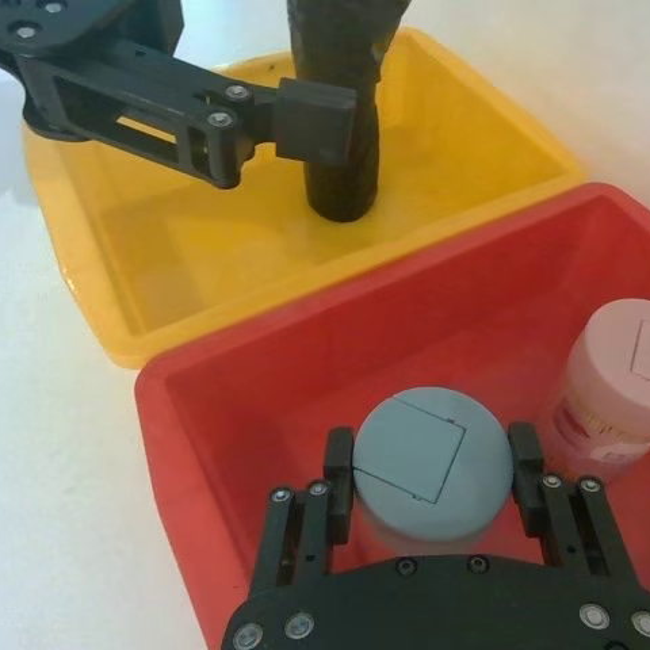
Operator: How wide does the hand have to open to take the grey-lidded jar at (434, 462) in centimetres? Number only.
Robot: 4.8
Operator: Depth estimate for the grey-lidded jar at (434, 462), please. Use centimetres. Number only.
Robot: 16.3
